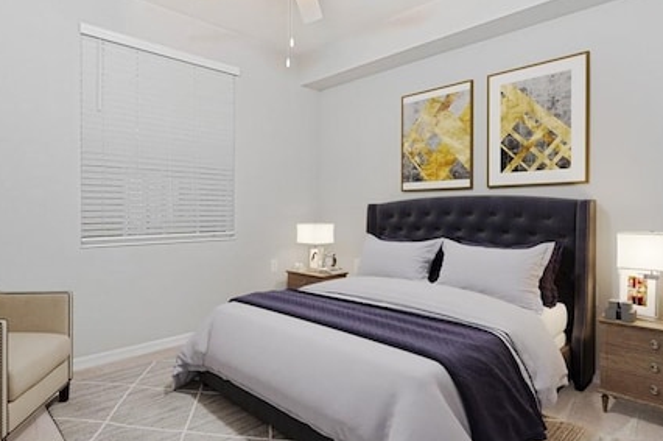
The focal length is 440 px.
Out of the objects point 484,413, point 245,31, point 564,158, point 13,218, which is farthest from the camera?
point 245,31

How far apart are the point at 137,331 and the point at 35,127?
67.7 inches

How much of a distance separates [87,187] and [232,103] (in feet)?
5.24

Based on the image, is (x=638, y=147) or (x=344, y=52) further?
(x=344, y=52)

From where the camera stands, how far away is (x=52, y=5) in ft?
9.50

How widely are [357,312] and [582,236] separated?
1.67m

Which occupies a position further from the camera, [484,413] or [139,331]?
[139,331]

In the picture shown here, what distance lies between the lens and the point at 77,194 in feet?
9.93

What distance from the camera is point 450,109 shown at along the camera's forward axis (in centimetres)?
396

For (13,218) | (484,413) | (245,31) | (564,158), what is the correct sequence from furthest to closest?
(245,31)
(564,158)
(13,218)
(484,413)

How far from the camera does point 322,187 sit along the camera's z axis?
499 centimetres

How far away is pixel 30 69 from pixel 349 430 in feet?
9.84

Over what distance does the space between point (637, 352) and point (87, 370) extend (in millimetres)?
3484

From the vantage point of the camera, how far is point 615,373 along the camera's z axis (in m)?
2.74

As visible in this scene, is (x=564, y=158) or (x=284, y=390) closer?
(x=284, y=390)

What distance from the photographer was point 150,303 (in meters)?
3.51

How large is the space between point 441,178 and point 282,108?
1.78m

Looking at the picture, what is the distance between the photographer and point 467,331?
87.4 inches

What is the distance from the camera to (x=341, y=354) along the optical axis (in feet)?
6.37

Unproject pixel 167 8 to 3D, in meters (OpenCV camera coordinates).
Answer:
(-1.38, -1.76, 3.55)

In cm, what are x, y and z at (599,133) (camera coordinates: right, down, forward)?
(178, -58, 324)

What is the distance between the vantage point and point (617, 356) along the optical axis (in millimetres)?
2731

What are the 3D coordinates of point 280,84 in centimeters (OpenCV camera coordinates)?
(-55, -142, 461)
